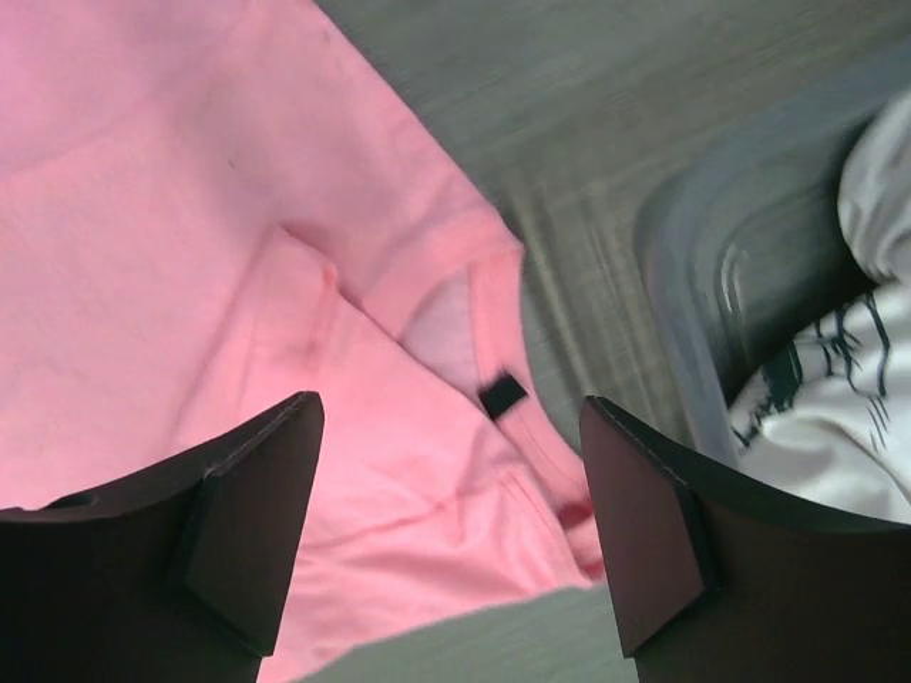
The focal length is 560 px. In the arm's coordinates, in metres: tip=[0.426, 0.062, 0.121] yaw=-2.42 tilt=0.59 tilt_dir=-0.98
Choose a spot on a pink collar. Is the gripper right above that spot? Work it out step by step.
Pink collar: pixel (497, 316)
Where the gripper would land: (432, 315)
Error right in the picture ≈ 0.028 m
Error up in the picture ≈ -0.001 m
Picture right, in the arm's axes = (cos(yaw), sin(yaw)) = (cos(-2.42), sin(-2.42)) = (-0.751, -0.661)
Picture up, in the arm's axes = (-sin(yaw), cos(yaw)) = (0.661, -0.751)
Move = error right × picture right + error up × picture up = 0.028 × (-0.751, -0.661) + (-0.001) × (0.661, -0.751) = (-0.022, -0.018) m
New position = tip + move = (0.426, 0.062) + (-0.022, -0.018) = (0.404, 0.044) m
Length of the move = √((-0.022)² + (-0.018)²) = 0.028 m
Lined up (within 0.02 m)? 0.028 ≥ 0.02, so no
